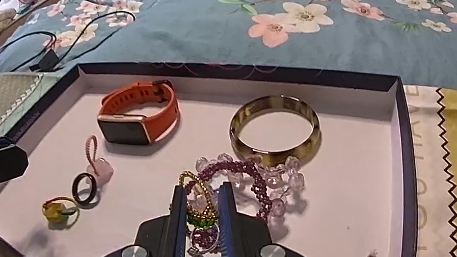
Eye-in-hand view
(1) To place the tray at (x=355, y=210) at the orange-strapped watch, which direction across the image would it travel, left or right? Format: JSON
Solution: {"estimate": "left"}
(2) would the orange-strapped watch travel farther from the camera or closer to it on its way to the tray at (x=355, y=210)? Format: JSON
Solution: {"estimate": "closer"}
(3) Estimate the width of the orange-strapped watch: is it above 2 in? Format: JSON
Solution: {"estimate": true}
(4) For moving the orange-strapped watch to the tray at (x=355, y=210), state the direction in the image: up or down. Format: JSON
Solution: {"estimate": "down"}
